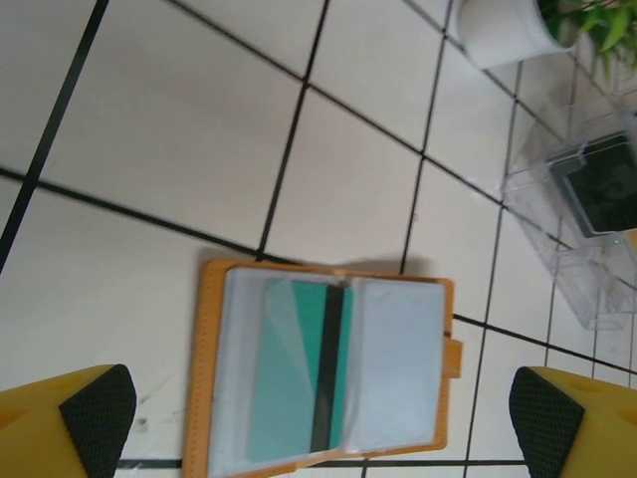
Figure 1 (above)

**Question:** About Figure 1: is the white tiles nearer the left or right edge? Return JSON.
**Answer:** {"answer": "left"}

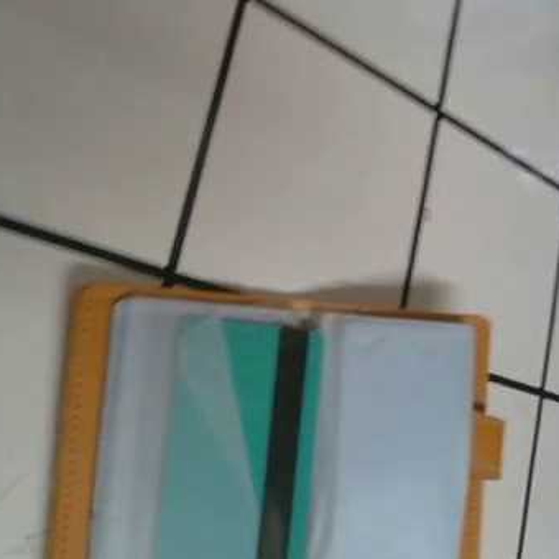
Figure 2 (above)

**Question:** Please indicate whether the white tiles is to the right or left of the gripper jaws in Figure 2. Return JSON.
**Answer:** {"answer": "left"}

